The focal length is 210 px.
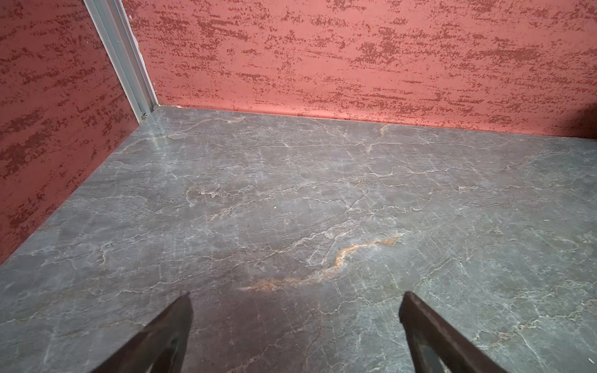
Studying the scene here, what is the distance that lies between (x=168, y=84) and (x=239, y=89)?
0.448 ft

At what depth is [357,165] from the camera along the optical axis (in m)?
0.320

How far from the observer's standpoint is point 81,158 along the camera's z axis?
0.309 m

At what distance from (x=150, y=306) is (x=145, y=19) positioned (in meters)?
0.405

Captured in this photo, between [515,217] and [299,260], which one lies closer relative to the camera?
[299,260]

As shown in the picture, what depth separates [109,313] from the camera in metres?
0.166

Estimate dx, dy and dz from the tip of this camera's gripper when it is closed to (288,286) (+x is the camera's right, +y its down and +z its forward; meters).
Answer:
(-0.007, 0.035, 0.097)

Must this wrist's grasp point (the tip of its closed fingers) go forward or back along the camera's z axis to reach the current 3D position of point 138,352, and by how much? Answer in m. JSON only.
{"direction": "back", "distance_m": 0.029}

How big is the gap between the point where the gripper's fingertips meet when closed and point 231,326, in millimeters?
104

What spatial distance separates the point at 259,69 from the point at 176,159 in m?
0.216

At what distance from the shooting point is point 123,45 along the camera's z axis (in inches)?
13.67

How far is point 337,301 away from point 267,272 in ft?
0.221

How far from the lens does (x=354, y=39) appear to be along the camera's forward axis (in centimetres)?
35.4

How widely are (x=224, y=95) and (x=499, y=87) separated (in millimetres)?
539

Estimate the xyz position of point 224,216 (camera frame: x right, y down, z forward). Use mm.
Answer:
(-81, 33, 238)

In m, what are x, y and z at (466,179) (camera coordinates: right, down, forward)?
(0.257, -0.007, 0.316)

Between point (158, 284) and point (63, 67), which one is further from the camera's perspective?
point (63, 67)

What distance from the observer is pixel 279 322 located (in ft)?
0.562

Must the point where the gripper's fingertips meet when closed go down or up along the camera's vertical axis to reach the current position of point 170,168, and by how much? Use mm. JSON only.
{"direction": "up", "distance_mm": 72}

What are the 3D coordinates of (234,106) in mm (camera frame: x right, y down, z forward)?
(-129, -154, 439)

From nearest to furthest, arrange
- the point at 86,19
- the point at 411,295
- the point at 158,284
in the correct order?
1. the point at 411,295
2. the point at 158,284
3. the point at 86,19

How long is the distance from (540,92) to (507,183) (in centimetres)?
24.6

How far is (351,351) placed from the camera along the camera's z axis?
16.2 cm

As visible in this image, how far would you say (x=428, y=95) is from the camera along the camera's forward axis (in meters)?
0.417

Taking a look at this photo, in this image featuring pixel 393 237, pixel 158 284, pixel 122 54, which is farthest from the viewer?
pixel 122 54

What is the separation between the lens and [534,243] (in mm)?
246

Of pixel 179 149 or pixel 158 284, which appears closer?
pixel 158 284
